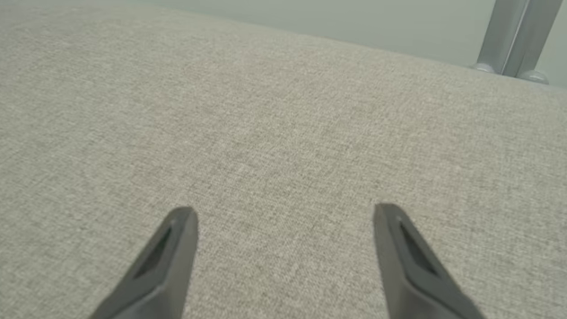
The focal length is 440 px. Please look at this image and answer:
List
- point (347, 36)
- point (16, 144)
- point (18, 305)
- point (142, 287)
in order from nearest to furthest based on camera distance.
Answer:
point (142, 287), point (18, 305), point (16, 144), point (347, 36)

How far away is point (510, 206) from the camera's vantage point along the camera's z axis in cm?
18.2

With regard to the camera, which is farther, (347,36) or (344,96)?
(347,36)

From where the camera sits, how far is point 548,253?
0.162 metres

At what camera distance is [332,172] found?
195mm

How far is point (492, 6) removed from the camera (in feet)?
1.857

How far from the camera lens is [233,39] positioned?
0.328m

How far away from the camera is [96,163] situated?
0.197 meters

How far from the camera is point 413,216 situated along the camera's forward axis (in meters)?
0.175

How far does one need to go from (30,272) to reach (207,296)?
65 millimetres

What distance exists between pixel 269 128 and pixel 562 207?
13.2cm

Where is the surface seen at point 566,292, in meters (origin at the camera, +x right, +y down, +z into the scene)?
(0.096, 0.045, 0.149)

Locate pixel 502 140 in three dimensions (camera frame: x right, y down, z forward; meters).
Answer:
(0.108, -0.009, 0.222)

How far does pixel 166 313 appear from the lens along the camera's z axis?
8.0 centimetres

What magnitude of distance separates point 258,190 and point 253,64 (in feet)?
0.416

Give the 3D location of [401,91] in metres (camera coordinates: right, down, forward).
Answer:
(0.069, -0.040, 0.267)

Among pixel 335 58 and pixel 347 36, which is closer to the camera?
pixel 335 58

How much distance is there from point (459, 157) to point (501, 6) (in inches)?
17.42

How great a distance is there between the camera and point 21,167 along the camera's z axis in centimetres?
19.5

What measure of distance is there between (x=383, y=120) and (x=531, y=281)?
10.7 centimetres

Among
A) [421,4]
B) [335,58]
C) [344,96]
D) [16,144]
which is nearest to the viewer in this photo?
[16,144]

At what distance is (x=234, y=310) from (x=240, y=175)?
0.220ft

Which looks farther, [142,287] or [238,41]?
[238,41]
